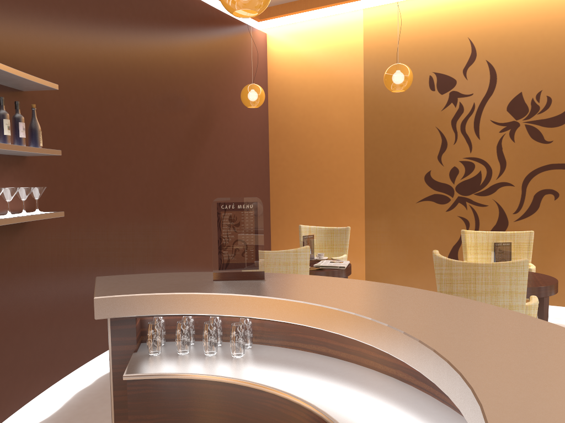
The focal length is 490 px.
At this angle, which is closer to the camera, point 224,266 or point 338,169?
point 224,266

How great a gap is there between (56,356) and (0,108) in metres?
1.88

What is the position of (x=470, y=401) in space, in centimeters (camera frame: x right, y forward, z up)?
(44, 115, -45)

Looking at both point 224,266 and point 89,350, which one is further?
point 89,350

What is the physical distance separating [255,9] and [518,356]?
2094 millimetres

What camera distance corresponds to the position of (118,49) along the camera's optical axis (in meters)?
4.57

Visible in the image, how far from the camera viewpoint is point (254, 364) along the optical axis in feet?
6.78

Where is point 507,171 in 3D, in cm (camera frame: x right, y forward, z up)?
(266, 578, 48)

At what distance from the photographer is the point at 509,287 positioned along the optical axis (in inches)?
135

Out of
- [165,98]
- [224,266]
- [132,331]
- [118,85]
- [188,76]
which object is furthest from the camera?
[188,76]

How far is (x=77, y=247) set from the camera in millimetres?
3979

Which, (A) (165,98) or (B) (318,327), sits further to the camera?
(A) (165,98)

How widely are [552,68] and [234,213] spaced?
475 centimetres

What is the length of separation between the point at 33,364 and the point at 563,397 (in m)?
3.40

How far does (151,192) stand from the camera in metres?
5.08

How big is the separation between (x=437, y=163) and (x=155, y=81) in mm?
3539

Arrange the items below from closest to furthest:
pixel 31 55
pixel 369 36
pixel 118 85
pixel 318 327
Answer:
pixel 318 327 < pixel 31 55 < pixel 118 85 < pixel 369 36

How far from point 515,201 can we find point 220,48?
4091mm

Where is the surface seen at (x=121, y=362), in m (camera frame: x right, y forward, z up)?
(-0.73, 2.23, -0.69)

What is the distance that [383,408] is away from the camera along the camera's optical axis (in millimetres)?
1646

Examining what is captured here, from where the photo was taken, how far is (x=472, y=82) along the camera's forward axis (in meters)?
5.92

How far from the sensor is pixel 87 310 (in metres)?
4.11

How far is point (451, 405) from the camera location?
1634mm
